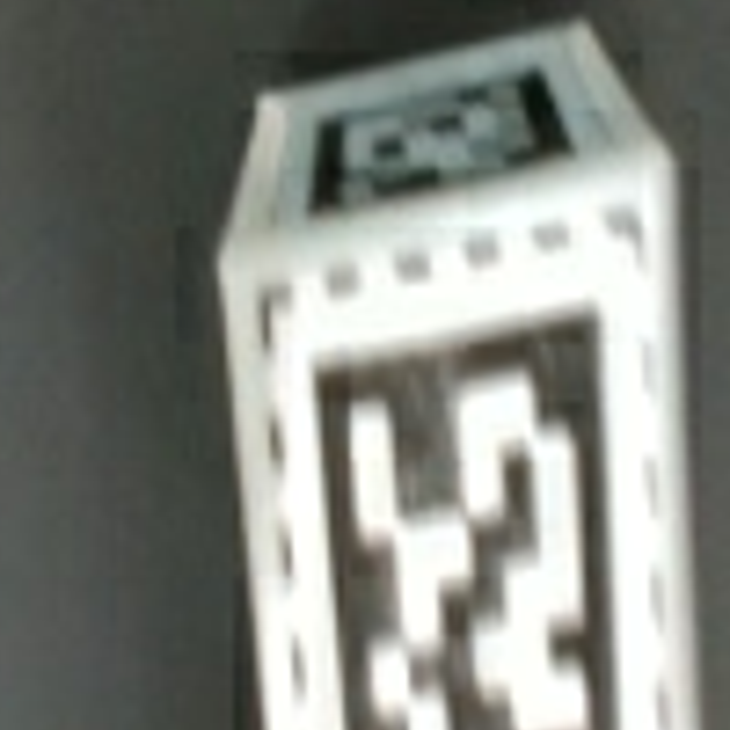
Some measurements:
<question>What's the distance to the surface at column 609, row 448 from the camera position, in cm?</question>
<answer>Looks like 8.1 cm.</answer>
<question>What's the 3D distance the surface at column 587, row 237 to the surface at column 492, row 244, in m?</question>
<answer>The distance is about 0.006 m.</answer>
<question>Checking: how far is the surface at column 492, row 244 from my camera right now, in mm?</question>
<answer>About 79 mm.</answer>
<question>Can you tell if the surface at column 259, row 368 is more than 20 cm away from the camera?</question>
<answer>no</answer>
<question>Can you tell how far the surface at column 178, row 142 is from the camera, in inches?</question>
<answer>Somewhere near 4.3 in.</answer>
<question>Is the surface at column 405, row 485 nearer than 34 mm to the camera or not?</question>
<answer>no</answer>
